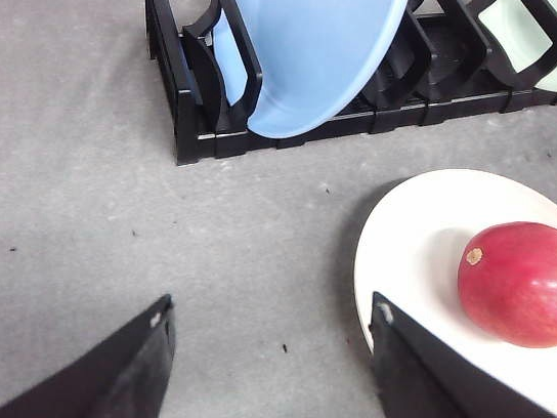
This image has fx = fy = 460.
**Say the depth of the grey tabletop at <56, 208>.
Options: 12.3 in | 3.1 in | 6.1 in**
12.3 in

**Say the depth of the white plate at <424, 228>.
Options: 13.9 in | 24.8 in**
13.9 in

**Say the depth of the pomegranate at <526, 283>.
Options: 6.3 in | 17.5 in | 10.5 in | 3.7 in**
10.5 in

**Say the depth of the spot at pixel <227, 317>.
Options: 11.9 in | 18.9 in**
11.9 in

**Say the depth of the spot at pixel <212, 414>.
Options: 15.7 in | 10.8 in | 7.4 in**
10.8 in

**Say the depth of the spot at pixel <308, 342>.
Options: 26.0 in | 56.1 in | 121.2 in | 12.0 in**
12.0 in

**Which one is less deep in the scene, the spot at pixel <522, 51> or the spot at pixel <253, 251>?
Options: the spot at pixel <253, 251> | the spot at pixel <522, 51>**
the spot at pixel <253, 251>

